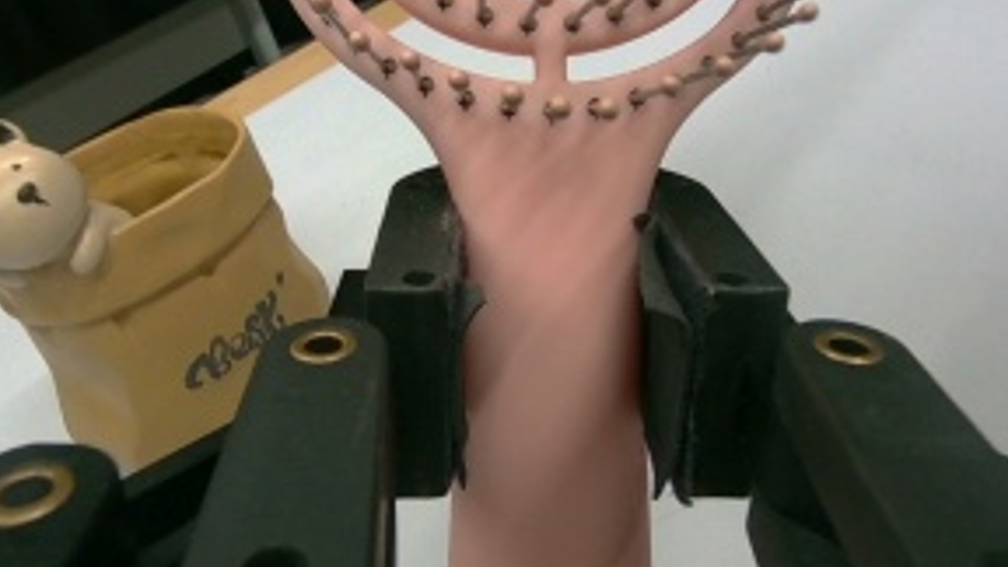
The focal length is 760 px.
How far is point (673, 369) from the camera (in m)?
0.084
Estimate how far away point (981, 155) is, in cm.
25.0
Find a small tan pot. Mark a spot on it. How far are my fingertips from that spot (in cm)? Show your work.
Where the fingertips would meet: at (561, 276), depth ≈ 11.2 cm
Small tan pot: at (173, 278), depth ≈ 18.9 cm
Ahead = object depth - fingertip depth = 18.9 - 11.2 = 7.7 cm
Right of the fingertips ≈ -9.0 cm
Down from the fingertips ≈ 0.2 cm
Distance = sqrt(ahead^2 + right^2 + down^2) = sqrt(7.7^2 + (-9.0)^2 + 0.2^2) = 11.8 cm
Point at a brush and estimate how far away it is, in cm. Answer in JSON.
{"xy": [547, 211], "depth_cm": 9.5}
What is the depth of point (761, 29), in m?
0.097
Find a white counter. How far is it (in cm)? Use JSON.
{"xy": [974, 194], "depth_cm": 23.7}
